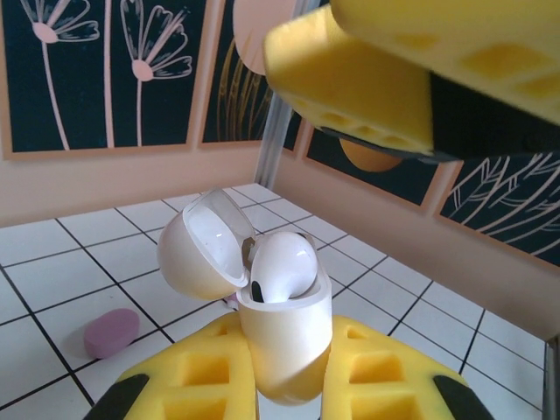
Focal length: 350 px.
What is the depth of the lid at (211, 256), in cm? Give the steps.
Actual size ~ 2.0 cm
Edge pixels: (180, 213), (236, 290)
Size in the image = sqrt((236 - 180)**2 + (290 - 213)**2) = 95 px
Depth = focal length * actual size / size in the image = 350 * 2.0 / 95 = 7.4 cm
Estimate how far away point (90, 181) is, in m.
0.596
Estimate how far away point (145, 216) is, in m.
0.641
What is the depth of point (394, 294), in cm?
61.0
